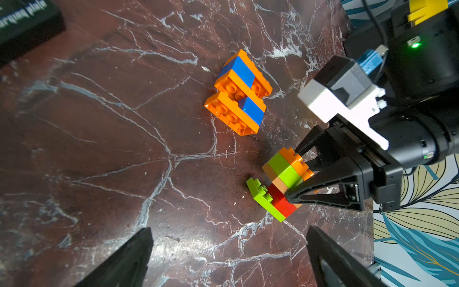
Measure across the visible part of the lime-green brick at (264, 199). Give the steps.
Physical size ≈ 6.0 cm
Endpoints: (250, 178), (276, 218)
Size in pixels = sqrt((276 - 250)^2 + (218 - 178)^2) = 48 px
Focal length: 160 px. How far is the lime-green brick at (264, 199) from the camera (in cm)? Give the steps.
Distance = focal length * physical size / size in pixels = 160 * 6.0 / 48 = 20.0 cm
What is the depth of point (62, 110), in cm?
11.8
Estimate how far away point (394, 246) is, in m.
0.54
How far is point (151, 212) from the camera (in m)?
0.15
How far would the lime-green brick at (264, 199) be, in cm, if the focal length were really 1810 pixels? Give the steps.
Distance = focal length * physical size / size in pixels = 1810 * 6.0 / 48 = 226.2 cm
